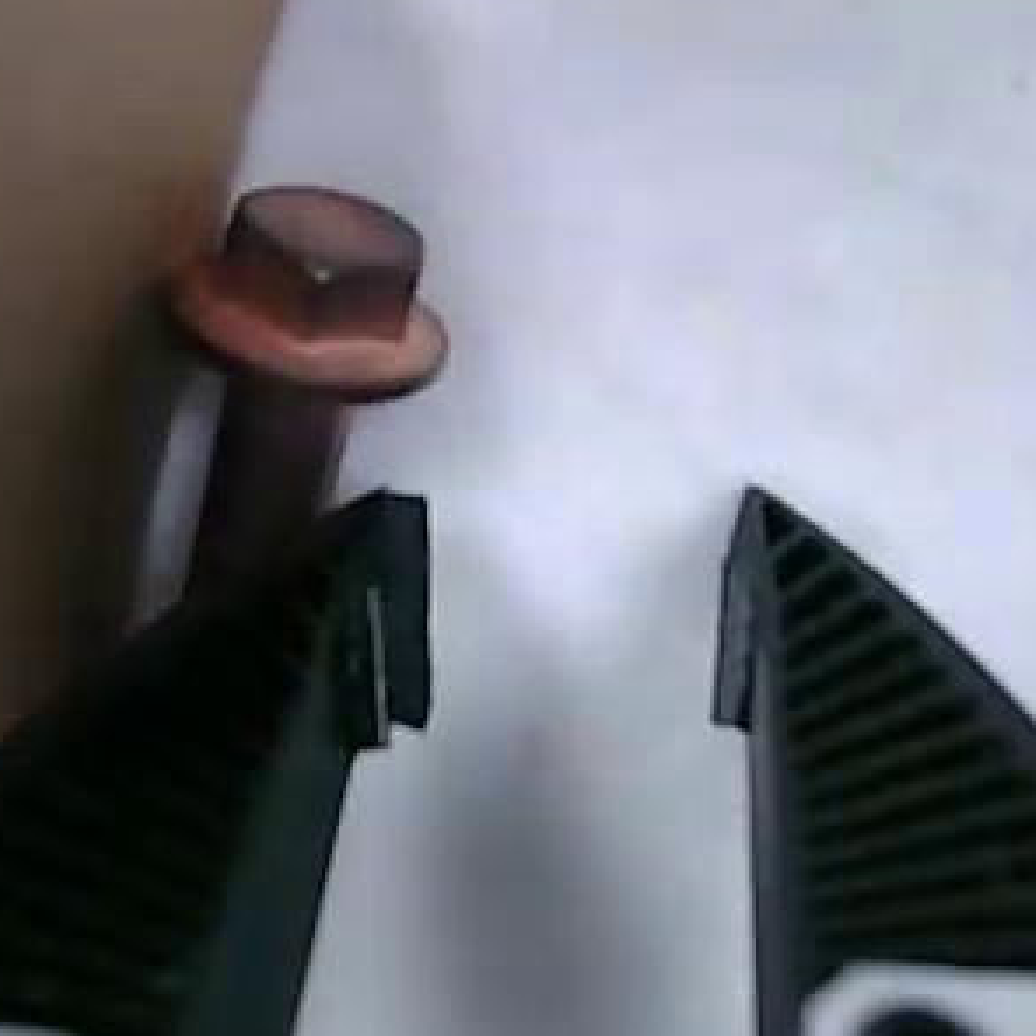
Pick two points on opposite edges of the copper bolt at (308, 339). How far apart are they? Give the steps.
Actual span ≈ 2.6 cm
Edges: (299, 187), (319, 508)
Span in pixels = sqrt((319 - 299)^2 + (508 - 187)^2) = 322 px
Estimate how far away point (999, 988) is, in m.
0.079
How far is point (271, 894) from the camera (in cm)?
9.8
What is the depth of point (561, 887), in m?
0.139
